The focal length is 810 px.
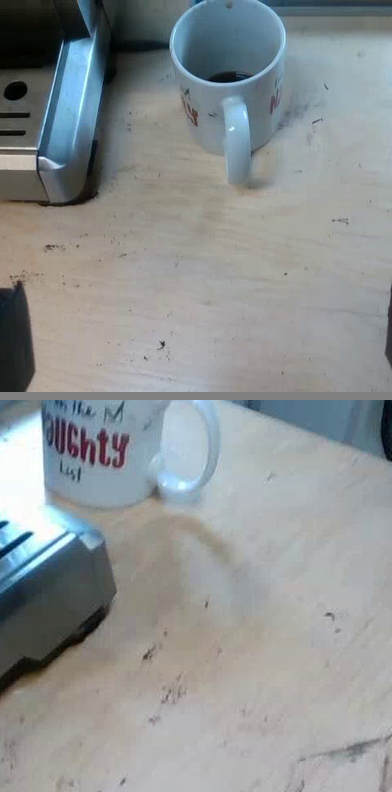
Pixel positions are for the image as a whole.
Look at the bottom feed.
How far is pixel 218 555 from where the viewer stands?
532 millimetres

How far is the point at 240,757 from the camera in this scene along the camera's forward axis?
0.397 metres

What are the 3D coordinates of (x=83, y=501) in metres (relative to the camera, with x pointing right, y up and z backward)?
(-0.076, 0.064, -0.558)

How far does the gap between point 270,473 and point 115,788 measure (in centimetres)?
32.7

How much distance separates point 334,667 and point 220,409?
0.318 meters

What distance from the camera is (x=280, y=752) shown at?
403mm

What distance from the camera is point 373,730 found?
423 millimetres

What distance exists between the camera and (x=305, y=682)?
0.446 m

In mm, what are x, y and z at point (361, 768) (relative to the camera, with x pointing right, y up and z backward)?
(82, -86, -401)

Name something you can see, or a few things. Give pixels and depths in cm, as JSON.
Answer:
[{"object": "espresso machine", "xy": [43, 579], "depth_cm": 40.4}]

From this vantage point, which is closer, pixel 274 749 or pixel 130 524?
pixel 274 749

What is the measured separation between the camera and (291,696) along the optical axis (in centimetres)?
43.6

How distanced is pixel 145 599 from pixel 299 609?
9.5 cm

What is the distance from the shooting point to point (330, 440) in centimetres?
68.3

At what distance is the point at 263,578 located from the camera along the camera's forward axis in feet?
1.701

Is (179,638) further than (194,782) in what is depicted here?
Yes

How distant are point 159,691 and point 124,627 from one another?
54mm
